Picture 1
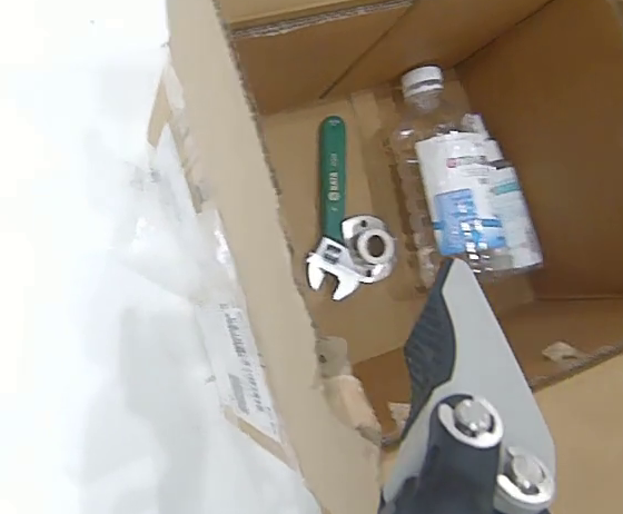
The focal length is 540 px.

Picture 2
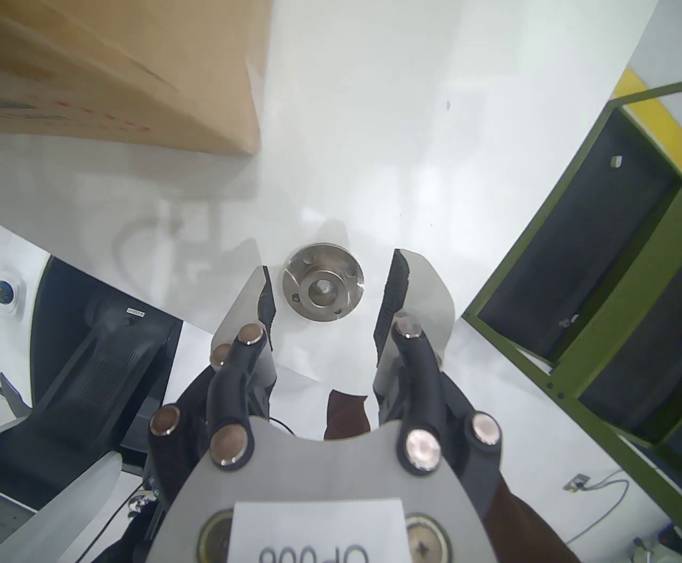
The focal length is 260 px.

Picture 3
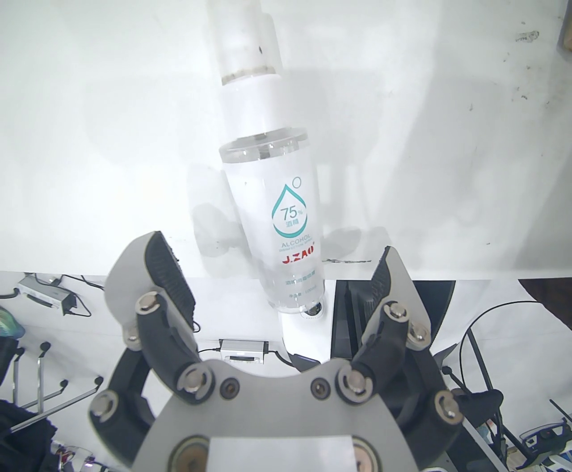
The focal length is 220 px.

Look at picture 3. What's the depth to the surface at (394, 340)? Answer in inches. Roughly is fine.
3 inches.
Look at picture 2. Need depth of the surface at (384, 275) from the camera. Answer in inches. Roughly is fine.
7 inches.
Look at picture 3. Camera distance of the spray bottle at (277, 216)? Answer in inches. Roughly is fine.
4 inches.
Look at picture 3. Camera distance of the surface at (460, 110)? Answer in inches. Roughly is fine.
4 inches.
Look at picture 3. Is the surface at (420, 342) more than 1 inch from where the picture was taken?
Yep.
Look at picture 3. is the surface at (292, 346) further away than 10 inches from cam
Yep.
